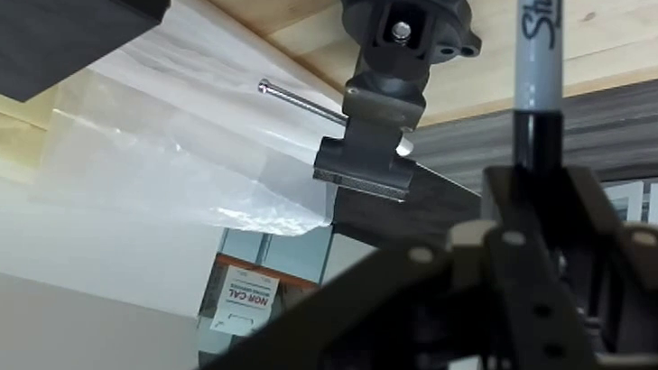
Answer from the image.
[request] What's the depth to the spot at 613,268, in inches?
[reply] 4.8 in
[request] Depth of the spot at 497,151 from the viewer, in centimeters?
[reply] 314.7 cm
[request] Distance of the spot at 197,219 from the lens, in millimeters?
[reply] 917 mm
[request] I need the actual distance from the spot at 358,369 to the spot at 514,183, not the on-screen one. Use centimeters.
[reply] 6.8 cm
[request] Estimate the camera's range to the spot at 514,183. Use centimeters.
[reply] 15.1 cm
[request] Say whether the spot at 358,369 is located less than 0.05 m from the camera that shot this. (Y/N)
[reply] N
